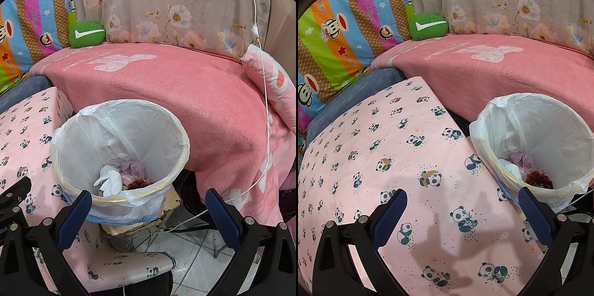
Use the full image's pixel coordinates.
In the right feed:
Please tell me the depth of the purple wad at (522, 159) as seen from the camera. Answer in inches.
14.4 inches
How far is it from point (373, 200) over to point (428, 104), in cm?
24.1 centimeters
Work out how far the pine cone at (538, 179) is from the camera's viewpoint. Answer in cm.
30.7 centimeters
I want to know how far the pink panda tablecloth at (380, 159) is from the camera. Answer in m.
0.249 meters
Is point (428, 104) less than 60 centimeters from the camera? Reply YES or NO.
YES
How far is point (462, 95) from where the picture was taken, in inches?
18.5 inches
